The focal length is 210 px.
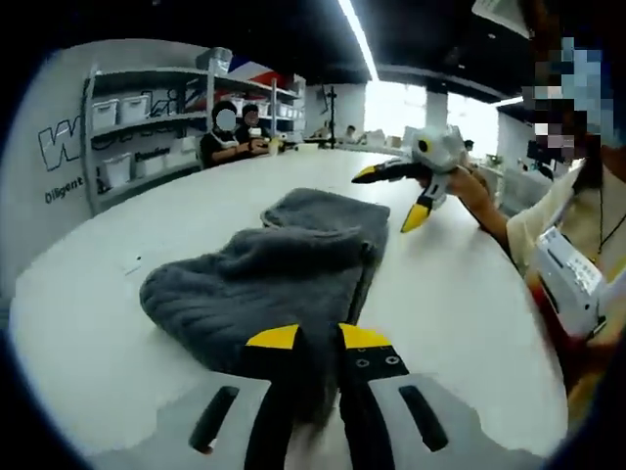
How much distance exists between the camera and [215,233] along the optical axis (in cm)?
32.9

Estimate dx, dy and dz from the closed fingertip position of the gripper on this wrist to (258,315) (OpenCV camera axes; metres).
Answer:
(-0.038, 0.005, 0.008)

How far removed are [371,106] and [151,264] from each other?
6387 millimetres

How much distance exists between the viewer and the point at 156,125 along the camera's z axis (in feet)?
5.813

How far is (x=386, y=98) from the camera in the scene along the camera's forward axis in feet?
15.692

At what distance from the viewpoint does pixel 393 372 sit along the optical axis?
0.214ft

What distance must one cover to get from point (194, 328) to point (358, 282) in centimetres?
16.4

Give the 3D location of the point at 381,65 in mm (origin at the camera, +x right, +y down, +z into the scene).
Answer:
(1698, -4426, 3853)

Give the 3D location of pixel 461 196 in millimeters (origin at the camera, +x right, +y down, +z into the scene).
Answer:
(274, -74, 320)

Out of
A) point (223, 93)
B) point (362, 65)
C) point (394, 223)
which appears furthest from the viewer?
point (362, 65)

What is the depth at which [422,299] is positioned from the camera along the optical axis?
19.8 centimetres

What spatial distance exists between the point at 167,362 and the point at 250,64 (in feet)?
15.713

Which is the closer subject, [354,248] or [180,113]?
[354,248]

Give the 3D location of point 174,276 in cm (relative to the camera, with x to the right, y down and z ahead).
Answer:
(-12.1, 3.5, 14.4)

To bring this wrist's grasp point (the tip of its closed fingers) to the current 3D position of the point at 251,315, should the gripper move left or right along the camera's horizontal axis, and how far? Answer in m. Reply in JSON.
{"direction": "left", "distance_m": 0.042}

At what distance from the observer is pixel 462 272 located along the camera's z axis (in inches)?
9.20

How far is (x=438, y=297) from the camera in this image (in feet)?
0.652

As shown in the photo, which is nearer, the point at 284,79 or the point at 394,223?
the point at 394,223

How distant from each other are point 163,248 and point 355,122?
627.7 centimetres

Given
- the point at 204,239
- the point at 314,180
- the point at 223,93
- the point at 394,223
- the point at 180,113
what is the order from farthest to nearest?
the point at 223,93 → the point at 180,113 → the point at 314,180 → the point at 394,223 → the point at 204,239

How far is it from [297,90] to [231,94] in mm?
2011

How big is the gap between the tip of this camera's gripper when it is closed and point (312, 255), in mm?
88

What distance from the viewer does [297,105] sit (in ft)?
14.836

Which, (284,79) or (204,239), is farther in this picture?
(284,79)

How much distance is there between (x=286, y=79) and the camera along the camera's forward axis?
13.660 feet

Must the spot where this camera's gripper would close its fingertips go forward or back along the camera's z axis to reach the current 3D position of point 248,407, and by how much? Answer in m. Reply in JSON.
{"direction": "back", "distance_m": 0.078}

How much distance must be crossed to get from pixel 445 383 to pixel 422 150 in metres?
0.316
